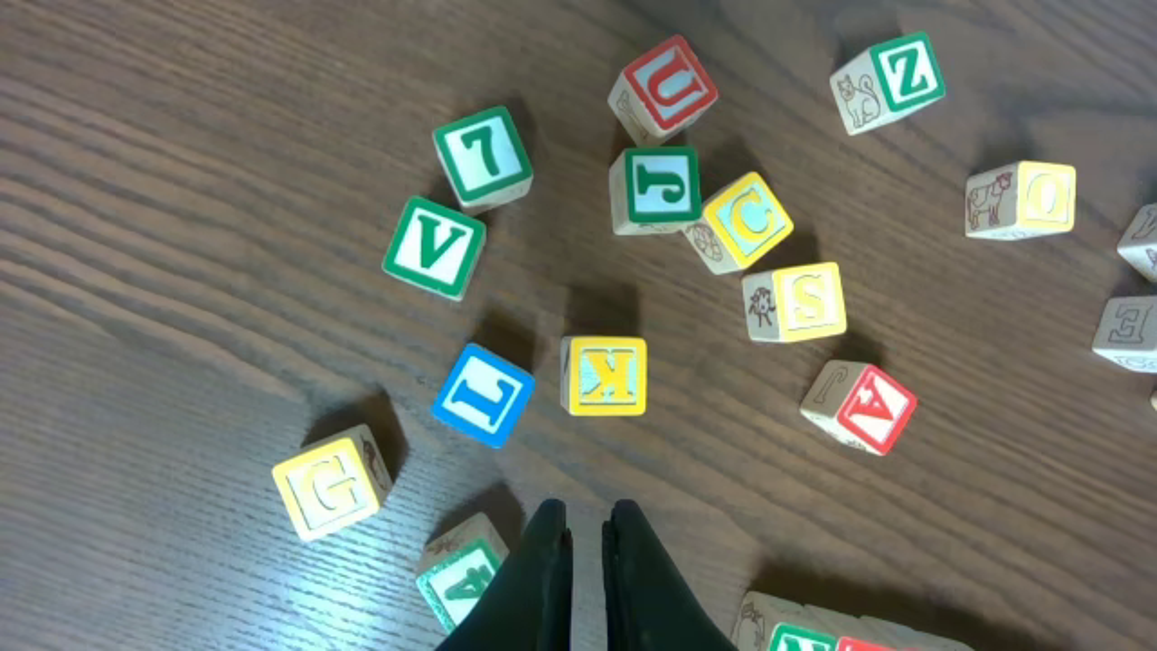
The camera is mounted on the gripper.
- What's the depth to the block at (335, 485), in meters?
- About 0.211 m
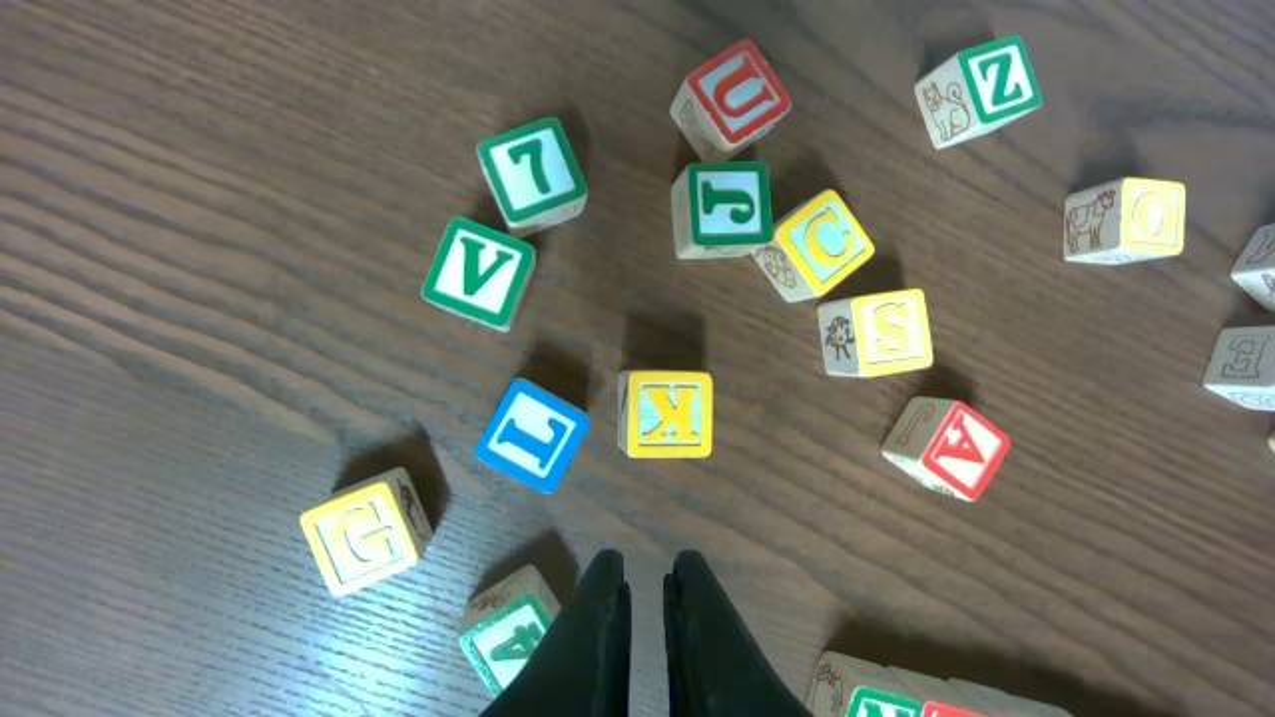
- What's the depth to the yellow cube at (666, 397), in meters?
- About 0.227 m
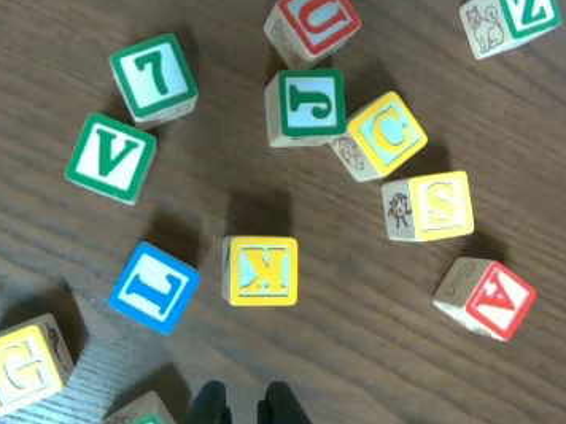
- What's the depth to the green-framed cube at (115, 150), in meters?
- About 0.217 m
